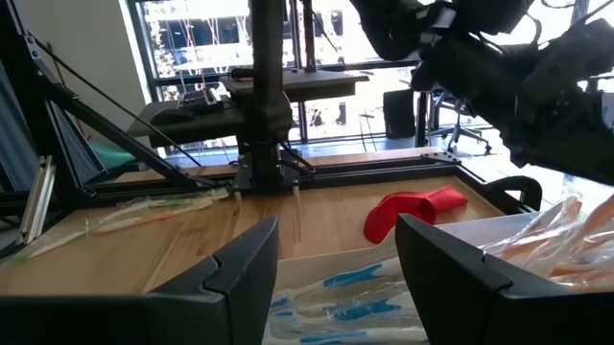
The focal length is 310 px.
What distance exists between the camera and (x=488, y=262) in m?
0.069

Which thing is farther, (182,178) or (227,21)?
(227,21)

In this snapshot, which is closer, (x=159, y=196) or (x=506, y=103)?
(x=506, y=103)

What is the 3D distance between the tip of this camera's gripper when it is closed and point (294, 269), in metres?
0.211

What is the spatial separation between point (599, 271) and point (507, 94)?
0.547 ft

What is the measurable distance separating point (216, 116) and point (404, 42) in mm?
751

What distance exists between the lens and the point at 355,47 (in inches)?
127.74

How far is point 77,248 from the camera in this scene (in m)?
0.446

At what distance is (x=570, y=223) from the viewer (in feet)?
0.983

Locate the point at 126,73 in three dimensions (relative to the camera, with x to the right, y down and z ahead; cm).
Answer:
(-184.5, -96.5, 301.7)

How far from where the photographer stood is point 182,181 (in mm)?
578

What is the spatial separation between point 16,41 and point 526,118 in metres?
0.679

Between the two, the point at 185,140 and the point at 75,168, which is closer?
the point at 75,168

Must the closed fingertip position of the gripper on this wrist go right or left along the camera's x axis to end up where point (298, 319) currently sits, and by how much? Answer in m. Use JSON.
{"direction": "left", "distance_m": 0.023}

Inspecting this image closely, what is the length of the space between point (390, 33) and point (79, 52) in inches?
141.67

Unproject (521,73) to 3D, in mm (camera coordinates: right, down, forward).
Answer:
(180, -85, 266)

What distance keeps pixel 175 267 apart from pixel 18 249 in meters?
0.268

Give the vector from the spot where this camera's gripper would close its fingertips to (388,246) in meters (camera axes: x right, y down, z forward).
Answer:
(0.061, 0.054, 0.188)

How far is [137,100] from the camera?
311.1 cm

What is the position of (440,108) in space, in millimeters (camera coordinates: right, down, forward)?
(1378, -678, 3343)

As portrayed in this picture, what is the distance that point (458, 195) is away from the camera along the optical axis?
0.489 metres

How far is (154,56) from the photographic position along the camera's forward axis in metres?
3.207

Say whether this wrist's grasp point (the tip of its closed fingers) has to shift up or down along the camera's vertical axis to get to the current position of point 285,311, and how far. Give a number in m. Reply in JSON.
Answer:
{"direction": "down", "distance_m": 0.106}

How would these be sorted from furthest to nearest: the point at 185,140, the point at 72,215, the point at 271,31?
1. the point at 185,140
2. the point at 72,215
3. the point at 271,31

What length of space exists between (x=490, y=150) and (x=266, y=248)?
3.451 meters

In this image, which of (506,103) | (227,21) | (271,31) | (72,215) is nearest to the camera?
(506,103)

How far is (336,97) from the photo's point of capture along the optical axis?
43.67 inches
